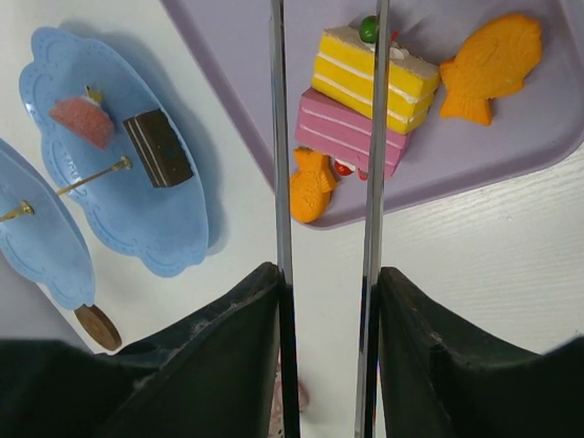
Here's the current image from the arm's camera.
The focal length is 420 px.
- I'd like to know the width of the orange fish pastry near [494, 60]. Tell me briefly.
- About 1.3 inches, judging by the image.
- How far away does the orange fish pastry near [494, 60] sit from the point where this was shot? Tell me briefly.
- Its depth is about 7.6 inches.
- Check the length of the orange fish pastry near [494, 60]. Tell me briefly.
- 2.4 inches, roughly.
